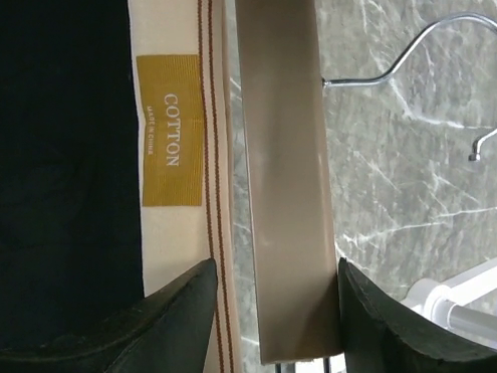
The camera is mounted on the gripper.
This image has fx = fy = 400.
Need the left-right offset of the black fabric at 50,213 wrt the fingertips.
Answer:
0.128 metres left, more or less.
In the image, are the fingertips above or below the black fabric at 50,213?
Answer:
In the image, the fingertips are below the black fabric at 50,213.
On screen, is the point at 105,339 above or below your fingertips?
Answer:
In the photo, the point at 105,339 is below the fingertips.
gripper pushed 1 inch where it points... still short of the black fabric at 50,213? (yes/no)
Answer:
yes
